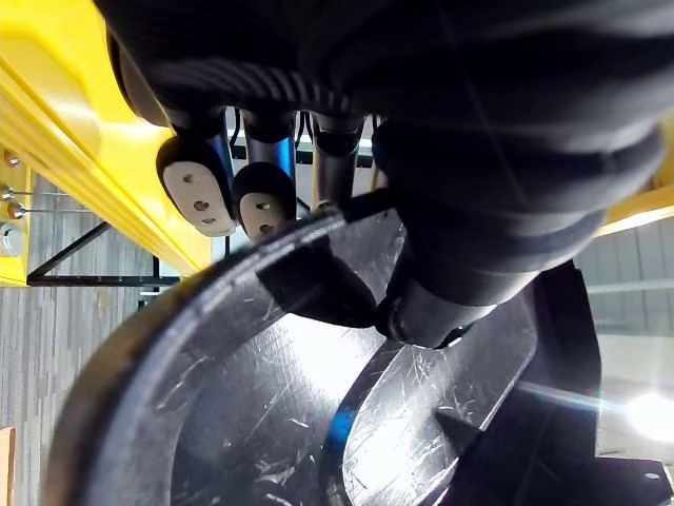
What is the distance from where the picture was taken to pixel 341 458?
0.461 feet

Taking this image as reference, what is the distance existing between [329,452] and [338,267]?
0.091 metres

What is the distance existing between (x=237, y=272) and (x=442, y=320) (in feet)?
0.196

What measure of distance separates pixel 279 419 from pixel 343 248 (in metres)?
0.072

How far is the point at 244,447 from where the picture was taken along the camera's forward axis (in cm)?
10.9

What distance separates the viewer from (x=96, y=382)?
0.070 m

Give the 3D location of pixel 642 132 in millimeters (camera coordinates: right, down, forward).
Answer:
(50, -22, 53)

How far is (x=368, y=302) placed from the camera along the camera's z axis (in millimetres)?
103

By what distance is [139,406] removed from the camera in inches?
2.58

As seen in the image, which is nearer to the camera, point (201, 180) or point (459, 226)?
point (459, 226)

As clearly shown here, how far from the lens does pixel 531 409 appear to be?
0.199 m

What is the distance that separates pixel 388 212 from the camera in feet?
0.294

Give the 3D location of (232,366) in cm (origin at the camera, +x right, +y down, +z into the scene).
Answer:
(-3.5, 3.2, 9.9)

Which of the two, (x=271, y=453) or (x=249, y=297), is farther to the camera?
(x=271, y=453)

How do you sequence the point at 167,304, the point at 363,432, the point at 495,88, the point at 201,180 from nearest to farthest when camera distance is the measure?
the point at 495,88 → the point at 167,304 → the point at 201,180 → the point at 363,432

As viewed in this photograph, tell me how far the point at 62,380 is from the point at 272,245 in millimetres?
1791

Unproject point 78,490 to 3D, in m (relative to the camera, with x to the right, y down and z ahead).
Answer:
(-0.047, 0.040, 0.056)

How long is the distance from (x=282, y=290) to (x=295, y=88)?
5.0cm

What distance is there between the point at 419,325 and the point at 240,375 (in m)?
0.060

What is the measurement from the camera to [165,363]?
6.9 centimetres

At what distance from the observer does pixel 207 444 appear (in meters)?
0.102

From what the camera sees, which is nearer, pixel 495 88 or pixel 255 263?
pixel 495 88

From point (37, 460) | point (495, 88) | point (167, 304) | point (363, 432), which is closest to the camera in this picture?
point (495, 88)
